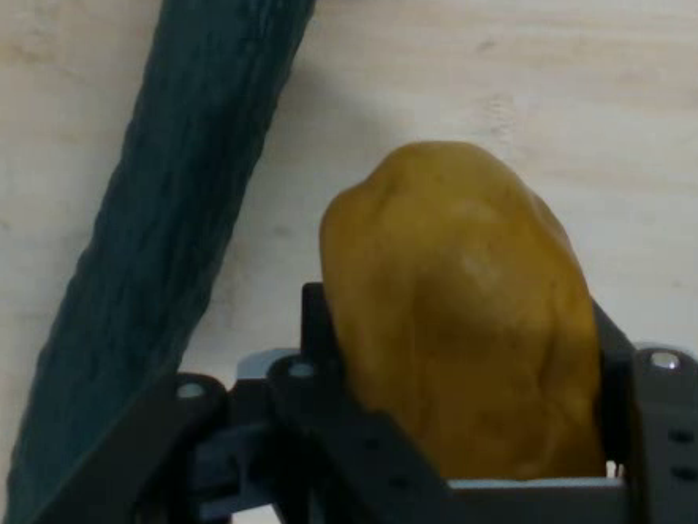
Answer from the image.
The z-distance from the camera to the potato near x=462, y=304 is 0.154m.
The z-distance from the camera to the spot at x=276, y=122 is 0.261m.
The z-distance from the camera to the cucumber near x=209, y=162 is 0.241m.
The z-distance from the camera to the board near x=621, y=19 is 0.258m.
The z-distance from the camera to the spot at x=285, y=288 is 0.265m.
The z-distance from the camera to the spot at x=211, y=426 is 0.139m.
